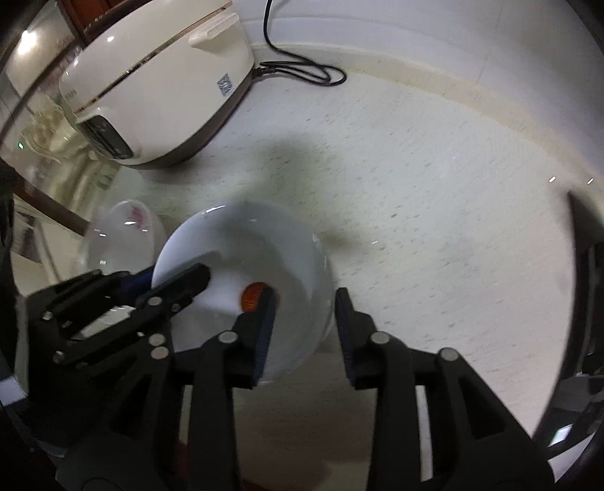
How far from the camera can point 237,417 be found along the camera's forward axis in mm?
155

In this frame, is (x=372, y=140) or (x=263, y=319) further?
(x=372, y=140)

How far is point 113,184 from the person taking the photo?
0.276 m

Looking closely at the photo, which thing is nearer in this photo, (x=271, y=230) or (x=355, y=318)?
(x=355, y=318)

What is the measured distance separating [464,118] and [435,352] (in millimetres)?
308

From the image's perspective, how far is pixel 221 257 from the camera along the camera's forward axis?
14.5 cm

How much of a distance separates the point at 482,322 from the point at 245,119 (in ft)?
1.181

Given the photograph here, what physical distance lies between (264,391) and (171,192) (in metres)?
0.241

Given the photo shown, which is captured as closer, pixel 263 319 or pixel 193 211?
pixel 263 319

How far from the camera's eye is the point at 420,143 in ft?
0.759

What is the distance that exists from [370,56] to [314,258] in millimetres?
328

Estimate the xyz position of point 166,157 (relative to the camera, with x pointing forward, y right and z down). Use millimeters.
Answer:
(228, -164, -97)

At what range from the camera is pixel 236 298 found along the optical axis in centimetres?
15.7

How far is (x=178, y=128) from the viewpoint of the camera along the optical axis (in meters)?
0.204

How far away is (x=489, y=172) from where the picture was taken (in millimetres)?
209

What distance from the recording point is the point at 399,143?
0.765 feet

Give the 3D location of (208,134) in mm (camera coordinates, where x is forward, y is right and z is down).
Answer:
(249, -119, -130)

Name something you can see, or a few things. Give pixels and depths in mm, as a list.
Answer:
- floral plate [125, 234]: 222 mm
